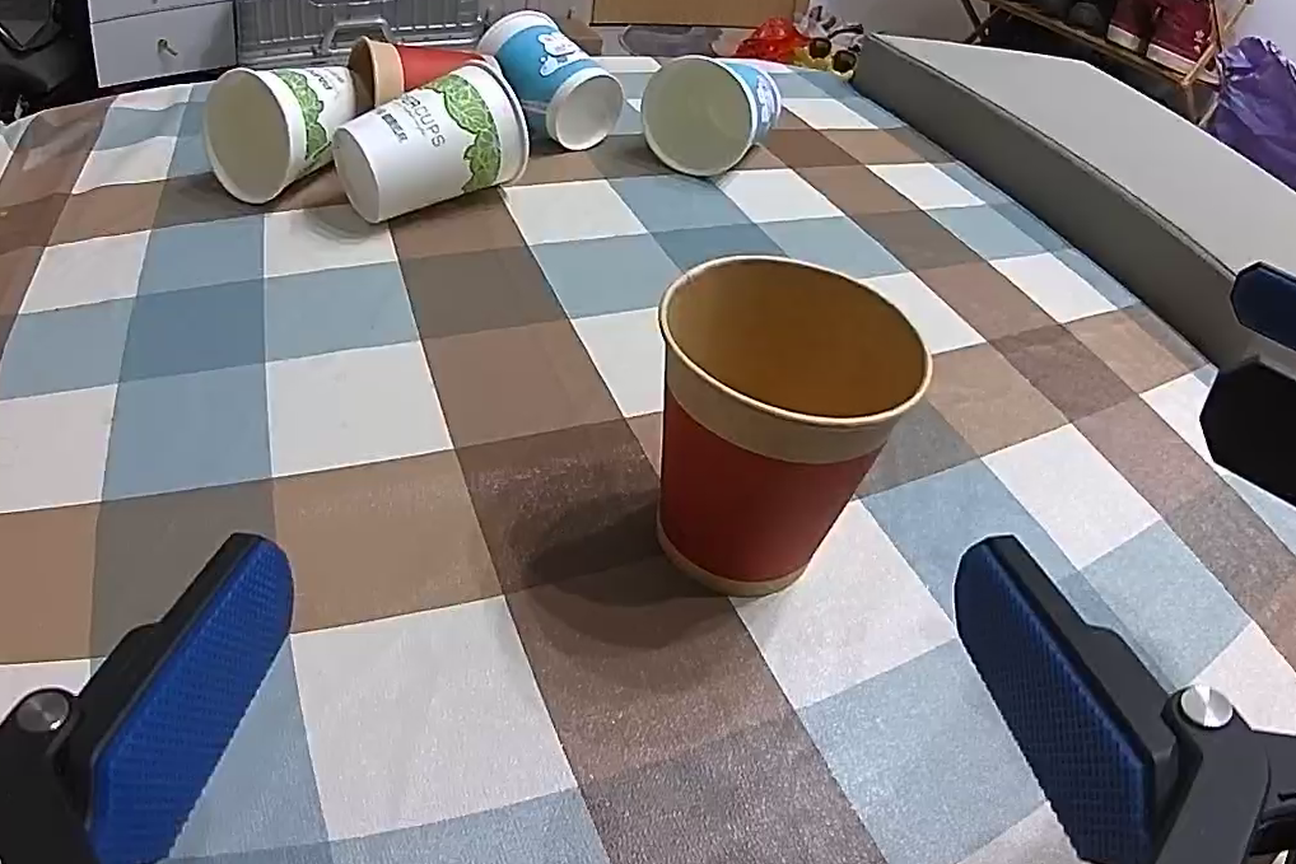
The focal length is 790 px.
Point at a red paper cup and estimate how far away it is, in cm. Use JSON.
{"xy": [796, 368], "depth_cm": 23.2}
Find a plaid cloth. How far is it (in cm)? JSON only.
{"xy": [541, 822], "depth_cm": 16.0}
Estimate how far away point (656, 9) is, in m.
2.251
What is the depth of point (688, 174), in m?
0.459
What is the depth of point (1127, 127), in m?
0.550
